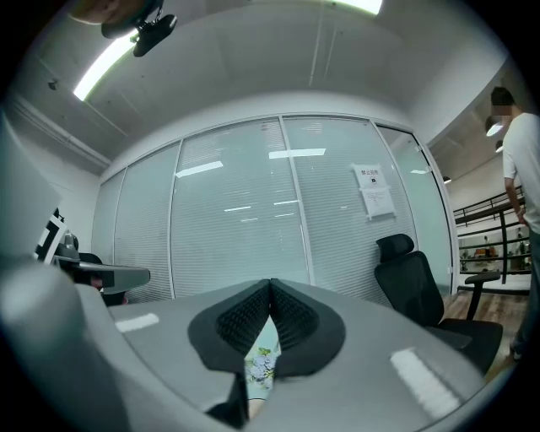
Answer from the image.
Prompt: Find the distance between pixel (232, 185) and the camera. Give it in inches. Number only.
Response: 39

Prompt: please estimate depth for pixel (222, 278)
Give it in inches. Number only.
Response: 33

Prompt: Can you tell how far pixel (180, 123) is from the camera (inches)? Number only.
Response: 49

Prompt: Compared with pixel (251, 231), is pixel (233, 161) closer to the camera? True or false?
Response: false

